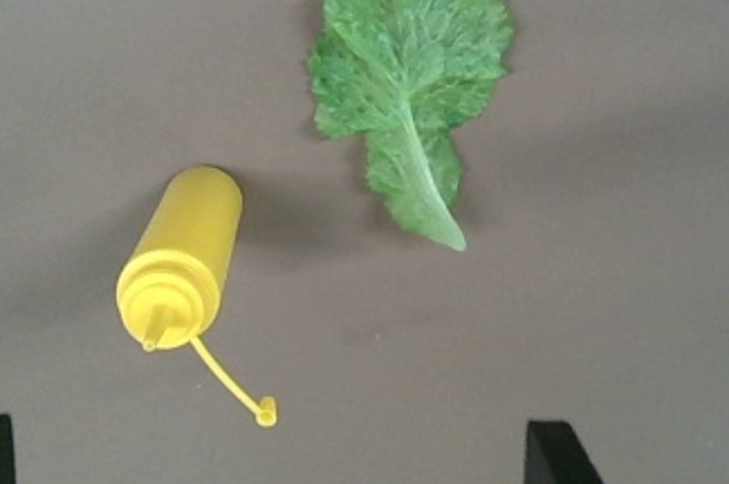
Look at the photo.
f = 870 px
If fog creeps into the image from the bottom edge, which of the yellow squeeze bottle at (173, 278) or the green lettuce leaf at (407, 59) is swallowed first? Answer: the yellow squeeze bottle
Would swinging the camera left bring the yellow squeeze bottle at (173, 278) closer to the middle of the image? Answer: yes
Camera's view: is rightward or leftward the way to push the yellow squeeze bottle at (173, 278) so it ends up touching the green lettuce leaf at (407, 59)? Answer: rightward
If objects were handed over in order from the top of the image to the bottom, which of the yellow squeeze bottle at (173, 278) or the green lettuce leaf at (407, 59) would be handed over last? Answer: the yellow squeeze bottle
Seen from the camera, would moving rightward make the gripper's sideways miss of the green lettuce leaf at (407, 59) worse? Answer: no
